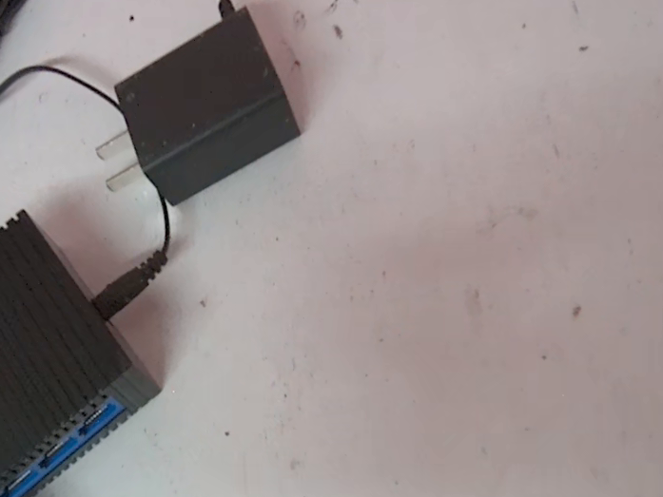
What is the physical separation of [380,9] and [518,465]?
141 millimetres

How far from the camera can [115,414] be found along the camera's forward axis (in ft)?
0.603

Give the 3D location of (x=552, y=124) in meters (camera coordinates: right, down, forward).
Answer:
(0.061, -0.032, 0.203)

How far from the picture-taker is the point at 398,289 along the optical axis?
0.637 feet

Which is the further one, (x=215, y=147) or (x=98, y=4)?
(x=98, y=4)

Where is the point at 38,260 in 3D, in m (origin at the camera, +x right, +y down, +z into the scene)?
(-0.092, 0.004, 0.189)

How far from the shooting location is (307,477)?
7.09 inches

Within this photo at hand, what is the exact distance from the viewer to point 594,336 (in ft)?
0.596

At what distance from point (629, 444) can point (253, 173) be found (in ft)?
0.428

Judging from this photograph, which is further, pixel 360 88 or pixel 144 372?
pixel 360 88

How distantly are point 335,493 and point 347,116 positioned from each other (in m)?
0.111

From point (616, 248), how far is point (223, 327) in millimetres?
113

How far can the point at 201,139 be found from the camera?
0.193m

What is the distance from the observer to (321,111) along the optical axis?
0.714ft

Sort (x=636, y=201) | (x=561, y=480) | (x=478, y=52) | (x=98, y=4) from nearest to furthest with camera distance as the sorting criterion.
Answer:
(x=561, y=480), (x=636, y=201), (x=478, y=52), (x=98, y=4)

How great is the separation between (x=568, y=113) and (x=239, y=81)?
0.096 metres

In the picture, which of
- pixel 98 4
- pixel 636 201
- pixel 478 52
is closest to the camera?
pixel 636 201

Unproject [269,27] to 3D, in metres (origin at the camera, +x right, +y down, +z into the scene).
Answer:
(-0.024, -0.071, 0.232)

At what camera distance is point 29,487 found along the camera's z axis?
0.174 m

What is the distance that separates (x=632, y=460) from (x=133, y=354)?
0.137m

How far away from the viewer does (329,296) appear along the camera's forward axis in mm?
197

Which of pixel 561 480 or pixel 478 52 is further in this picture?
pixel 478 52

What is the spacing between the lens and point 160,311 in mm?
204
